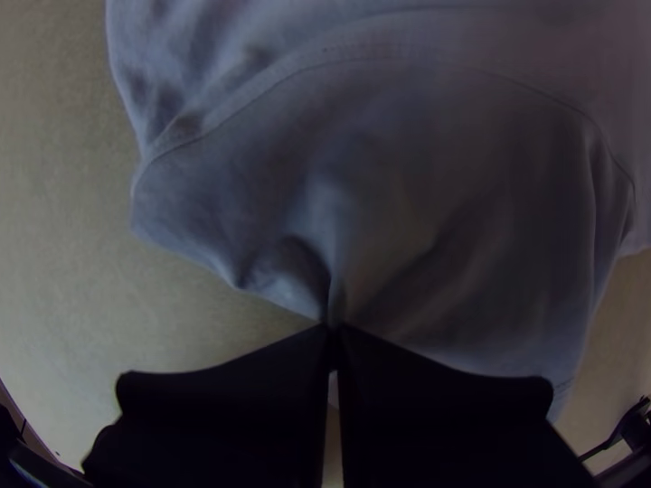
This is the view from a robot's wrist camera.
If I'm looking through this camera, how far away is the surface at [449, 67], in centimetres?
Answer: 8.4 cm
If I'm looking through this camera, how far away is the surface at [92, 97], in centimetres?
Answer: 9.1 cm
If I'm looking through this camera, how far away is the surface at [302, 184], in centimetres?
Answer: 9.7 cm
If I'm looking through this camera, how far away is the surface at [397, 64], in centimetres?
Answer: 8.4 cm
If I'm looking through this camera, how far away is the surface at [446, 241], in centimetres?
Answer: 10.2 cm
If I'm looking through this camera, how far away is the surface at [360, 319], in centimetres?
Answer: 11.0 cm
